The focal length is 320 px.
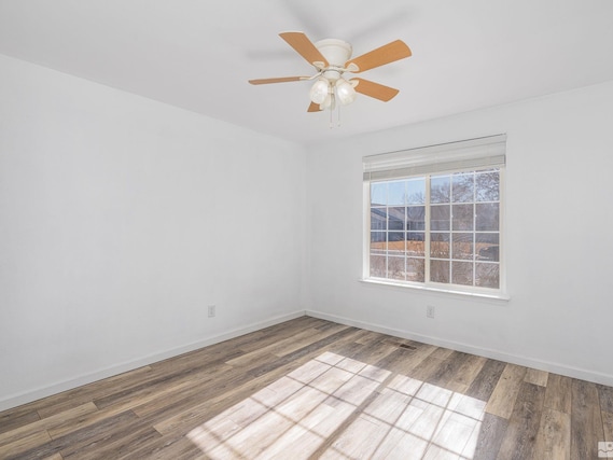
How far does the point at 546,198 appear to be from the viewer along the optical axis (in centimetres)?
283

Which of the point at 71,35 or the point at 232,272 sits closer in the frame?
the point at 71,35

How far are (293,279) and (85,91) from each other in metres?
3.09

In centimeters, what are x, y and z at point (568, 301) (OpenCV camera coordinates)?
(228, 62, 272)

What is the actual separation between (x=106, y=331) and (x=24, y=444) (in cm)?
94

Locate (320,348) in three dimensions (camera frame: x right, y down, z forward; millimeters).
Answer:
(155, 1274, 3467)

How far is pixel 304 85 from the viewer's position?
2.74 metres

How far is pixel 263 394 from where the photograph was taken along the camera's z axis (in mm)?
2536

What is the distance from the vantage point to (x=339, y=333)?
3.95m

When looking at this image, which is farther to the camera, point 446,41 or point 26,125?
point 26,125

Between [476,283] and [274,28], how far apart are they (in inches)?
118

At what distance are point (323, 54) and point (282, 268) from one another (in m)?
2.92

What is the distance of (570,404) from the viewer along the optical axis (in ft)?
7.53

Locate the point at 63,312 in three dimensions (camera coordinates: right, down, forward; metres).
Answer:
(-1.92, 0.66, 2.64)

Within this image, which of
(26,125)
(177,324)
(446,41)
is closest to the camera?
(446,41)

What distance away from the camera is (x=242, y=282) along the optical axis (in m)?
3.93

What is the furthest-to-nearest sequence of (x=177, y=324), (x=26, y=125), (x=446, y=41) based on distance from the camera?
(x=177, y=324), (x=26, y=125), (x=446, y=41)

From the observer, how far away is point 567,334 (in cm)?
272

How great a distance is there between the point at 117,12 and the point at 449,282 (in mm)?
3602

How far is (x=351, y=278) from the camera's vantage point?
424 cm

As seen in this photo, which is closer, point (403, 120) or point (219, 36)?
point (219, 36)

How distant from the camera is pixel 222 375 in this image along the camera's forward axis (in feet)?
9.43

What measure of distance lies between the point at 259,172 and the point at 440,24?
267cm
